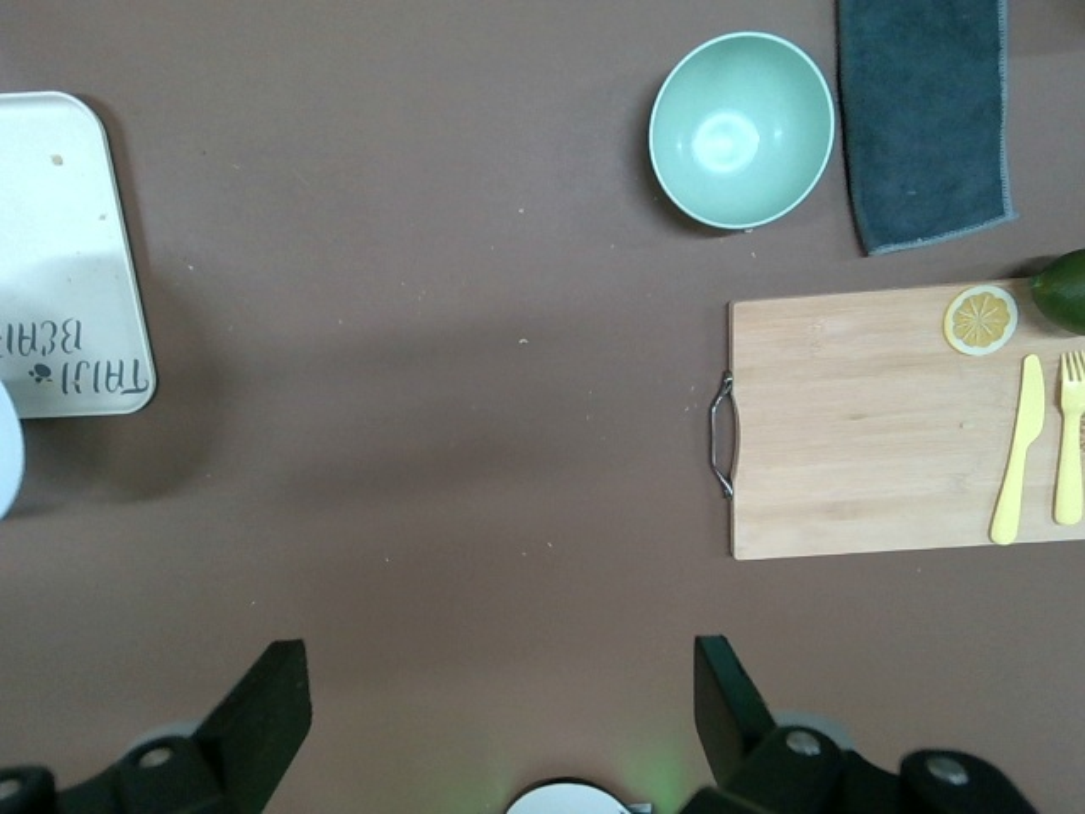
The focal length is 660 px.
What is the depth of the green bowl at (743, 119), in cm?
47.0
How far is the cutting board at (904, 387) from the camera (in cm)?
60.1
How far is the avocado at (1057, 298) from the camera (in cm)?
50.0
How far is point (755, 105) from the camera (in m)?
0.497
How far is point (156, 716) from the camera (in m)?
0.676
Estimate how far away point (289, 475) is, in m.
0.603
